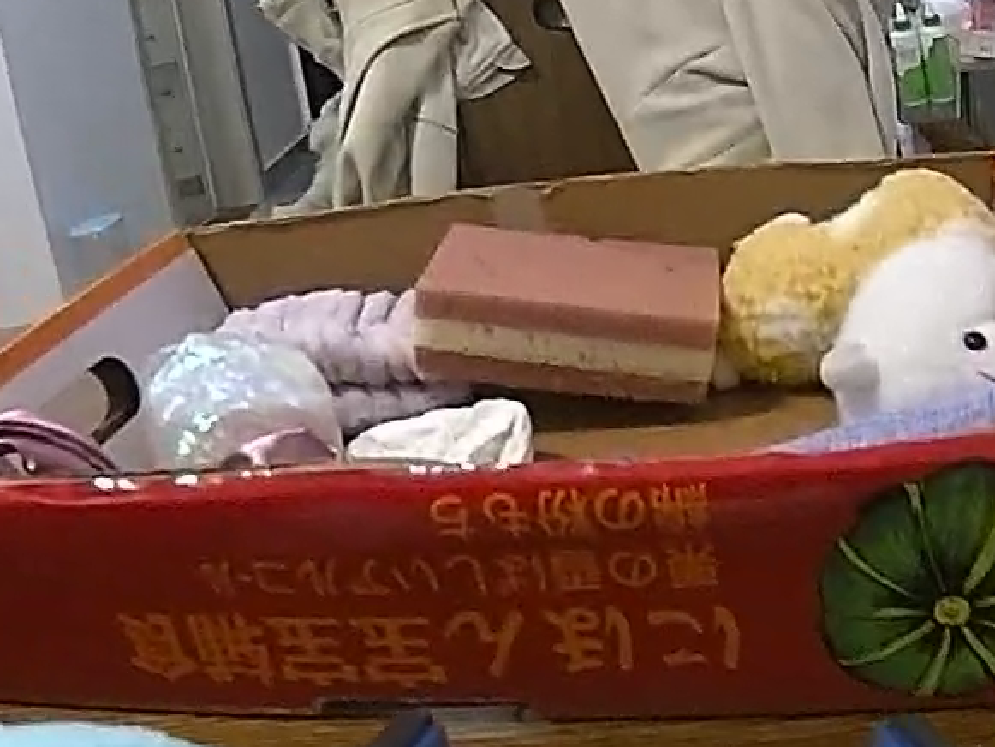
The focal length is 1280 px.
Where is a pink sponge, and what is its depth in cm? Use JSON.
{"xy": [569, 314], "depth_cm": 40.9}
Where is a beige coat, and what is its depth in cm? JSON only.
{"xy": [663, 14], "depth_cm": 108.0}
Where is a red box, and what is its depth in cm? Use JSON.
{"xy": [492, 597], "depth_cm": 27.5}
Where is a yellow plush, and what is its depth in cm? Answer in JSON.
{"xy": [860, 249], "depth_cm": 40.1}
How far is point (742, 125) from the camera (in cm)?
108.1
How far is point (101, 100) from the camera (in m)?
2.973
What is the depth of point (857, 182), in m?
0.452
